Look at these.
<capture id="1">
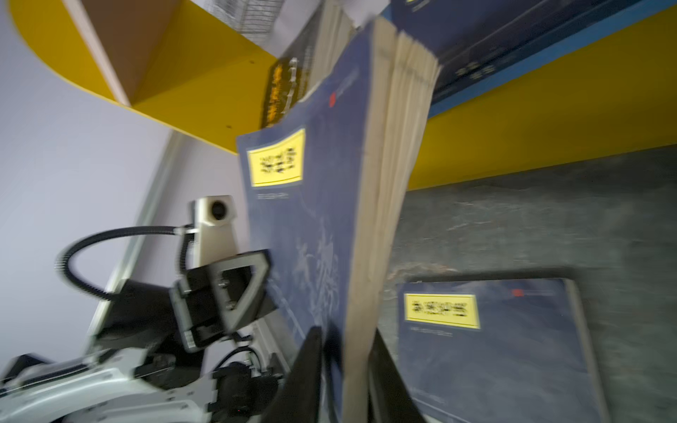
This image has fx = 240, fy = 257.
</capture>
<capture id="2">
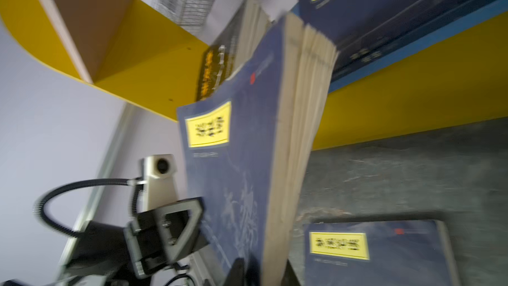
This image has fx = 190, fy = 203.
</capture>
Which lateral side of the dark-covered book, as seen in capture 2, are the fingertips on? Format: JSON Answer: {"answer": "left"}
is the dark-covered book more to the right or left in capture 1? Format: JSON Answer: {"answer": "right"}
